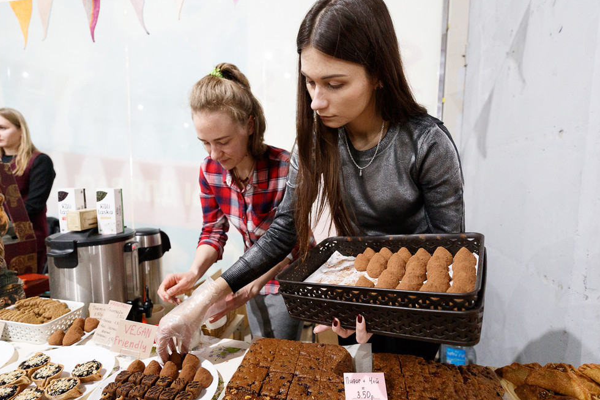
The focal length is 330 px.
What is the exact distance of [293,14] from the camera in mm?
2927

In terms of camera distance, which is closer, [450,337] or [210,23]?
[450,337]

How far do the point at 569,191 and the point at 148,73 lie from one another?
3.39m

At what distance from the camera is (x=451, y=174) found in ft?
3.95

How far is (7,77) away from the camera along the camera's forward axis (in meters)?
3.58

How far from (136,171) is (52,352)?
2.31 metres

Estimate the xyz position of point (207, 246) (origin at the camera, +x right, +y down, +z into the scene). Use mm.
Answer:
(-575, 285, 2036)

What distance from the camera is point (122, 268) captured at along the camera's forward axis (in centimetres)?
185

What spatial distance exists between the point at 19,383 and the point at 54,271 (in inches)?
29.7

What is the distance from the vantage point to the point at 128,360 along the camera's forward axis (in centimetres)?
139

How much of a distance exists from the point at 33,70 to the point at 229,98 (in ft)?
10.6

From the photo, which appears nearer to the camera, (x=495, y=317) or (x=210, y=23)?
(x=495, y=317)

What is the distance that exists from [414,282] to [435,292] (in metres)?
0.16

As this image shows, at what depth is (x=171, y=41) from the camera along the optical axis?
314 cm

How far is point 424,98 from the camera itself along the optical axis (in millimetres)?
2911

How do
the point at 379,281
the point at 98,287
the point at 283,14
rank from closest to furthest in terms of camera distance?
the point at 379,281 → the point at 98,287 → the point at 283,14

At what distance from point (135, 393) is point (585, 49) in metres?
2.02

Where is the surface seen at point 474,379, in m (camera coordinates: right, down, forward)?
(0.61, 0.63, 1.17)

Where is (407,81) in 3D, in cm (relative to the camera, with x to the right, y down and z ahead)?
(40, -44, 125)

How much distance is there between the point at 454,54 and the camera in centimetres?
280

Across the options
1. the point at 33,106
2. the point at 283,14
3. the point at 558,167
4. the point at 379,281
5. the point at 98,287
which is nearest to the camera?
the point at 379,281

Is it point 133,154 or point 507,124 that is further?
point 133,154

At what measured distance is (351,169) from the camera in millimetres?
1374
